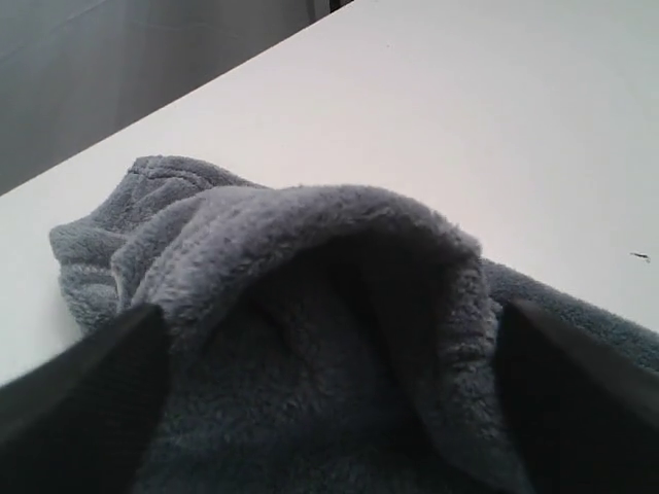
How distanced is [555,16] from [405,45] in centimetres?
11.6

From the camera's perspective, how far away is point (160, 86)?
780mm

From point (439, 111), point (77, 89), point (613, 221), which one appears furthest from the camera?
point (77, 89)

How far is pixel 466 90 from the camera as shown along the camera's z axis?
0.331 m

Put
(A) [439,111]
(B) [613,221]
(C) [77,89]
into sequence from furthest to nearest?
1. (C) [77,89]
2. (A) [439,111]
3. (B) [613,221]

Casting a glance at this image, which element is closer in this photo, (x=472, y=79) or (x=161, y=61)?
(x=472, y=79)

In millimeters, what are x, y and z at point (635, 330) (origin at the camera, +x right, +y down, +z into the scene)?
(118, 41, 196)

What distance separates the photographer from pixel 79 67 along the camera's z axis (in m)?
0.683

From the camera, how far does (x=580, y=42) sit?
35.7cm

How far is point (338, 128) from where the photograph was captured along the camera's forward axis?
1.038 feet

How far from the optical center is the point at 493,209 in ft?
0.850

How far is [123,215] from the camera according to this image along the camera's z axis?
9.95 inches

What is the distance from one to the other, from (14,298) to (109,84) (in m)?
0.553

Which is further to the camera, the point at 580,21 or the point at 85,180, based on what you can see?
the point at 580,21

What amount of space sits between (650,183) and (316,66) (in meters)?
0.223

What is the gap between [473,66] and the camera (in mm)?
349

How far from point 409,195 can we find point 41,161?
61.6 cm

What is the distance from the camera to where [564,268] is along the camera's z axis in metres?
0.232

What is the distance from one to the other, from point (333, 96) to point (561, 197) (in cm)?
15.8

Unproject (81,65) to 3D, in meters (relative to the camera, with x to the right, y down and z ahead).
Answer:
(-0.328, -0.212, 0.683)

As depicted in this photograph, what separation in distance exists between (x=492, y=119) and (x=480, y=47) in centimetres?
8.5

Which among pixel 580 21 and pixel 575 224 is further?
pixel 580 21

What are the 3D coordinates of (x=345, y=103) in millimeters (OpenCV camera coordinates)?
(12, -80, 333)
